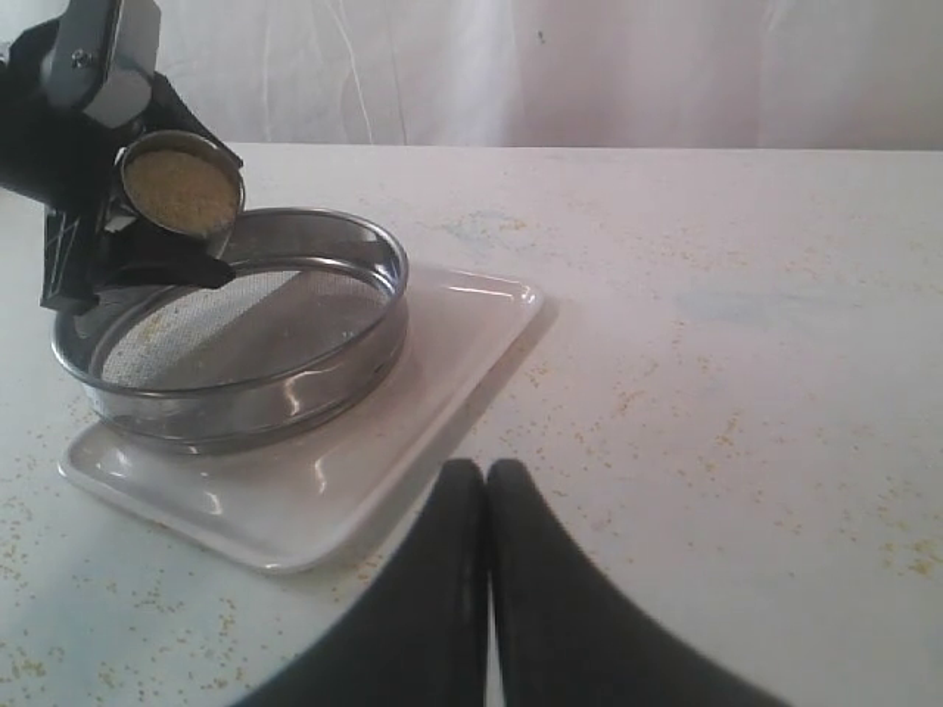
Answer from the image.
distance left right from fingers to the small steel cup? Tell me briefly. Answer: Just about 14.0 cm left.
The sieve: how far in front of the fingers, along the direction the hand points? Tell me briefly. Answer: Something like 23.2 cm.
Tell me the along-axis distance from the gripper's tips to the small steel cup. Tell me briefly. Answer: Approx. 26.4 cm.
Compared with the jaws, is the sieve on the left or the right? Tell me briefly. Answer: From what I can see, left.
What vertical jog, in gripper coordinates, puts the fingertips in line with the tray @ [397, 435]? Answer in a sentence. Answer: Shift 11.8 cm down.
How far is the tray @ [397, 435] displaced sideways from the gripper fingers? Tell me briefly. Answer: 3.8 cm left.
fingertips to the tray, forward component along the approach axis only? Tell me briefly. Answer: Roughly 24.3 cm ahead of the tips.
